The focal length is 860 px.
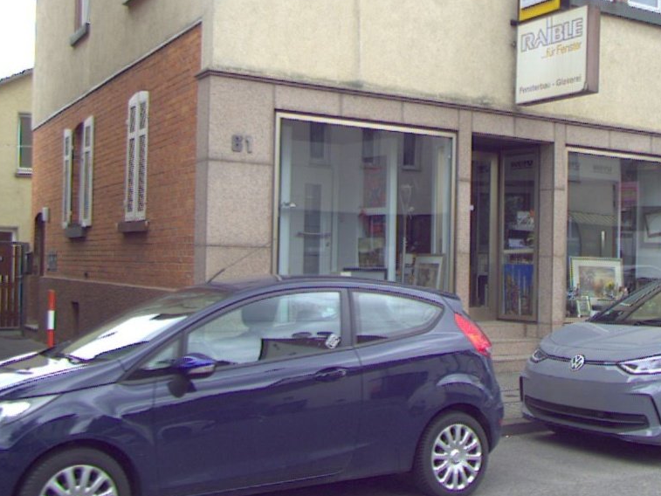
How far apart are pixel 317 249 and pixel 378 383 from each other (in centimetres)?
659

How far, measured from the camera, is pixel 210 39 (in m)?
9.28

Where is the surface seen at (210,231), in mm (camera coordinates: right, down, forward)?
(-1289, -165, 9286)

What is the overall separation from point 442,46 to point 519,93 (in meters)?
1.19

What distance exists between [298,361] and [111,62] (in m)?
8.41

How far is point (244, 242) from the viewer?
31.2ft

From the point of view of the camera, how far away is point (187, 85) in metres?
9.81

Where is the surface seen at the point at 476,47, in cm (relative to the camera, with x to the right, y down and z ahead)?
(189, -250, 1111)

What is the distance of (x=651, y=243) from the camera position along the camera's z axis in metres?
13.6

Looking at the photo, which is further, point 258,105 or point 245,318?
point 258,105

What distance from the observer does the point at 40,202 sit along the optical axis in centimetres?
1630

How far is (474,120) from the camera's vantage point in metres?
11.0

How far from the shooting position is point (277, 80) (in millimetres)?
9645

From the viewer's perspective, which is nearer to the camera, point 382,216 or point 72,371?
point 72,371

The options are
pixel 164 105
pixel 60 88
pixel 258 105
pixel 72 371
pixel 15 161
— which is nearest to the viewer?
pixel 72 371

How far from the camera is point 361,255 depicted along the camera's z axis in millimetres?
11530

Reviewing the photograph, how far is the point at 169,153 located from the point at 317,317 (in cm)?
517

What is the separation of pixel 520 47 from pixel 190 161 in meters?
4.58

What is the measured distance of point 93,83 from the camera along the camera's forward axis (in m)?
13.4

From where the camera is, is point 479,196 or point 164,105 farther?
point 479,196

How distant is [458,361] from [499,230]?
672 cm

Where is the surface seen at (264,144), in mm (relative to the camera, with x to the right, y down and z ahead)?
(-739, -1109, 9576)

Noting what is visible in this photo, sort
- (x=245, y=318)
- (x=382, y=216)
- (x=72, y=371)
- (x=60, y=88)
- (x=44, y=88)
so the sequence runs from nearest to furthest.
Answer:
(x=72, y=371) → (x=245, y=318) → (x=382, y=216) → (x=60, y=88) → (x=44, y=88)
